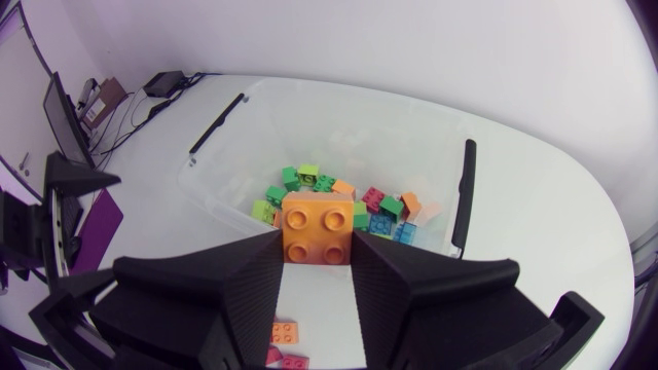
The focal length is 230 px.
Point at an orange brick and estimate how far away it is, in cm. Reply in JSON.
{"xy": [320, 231], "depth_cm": 9.6}
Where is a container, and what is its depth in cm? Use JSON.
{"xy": [339, 98], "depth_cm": 26.7}
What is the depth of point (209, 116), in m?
0.593
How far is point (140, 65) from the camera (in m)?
0.934
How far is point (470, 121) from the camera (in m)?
0.424
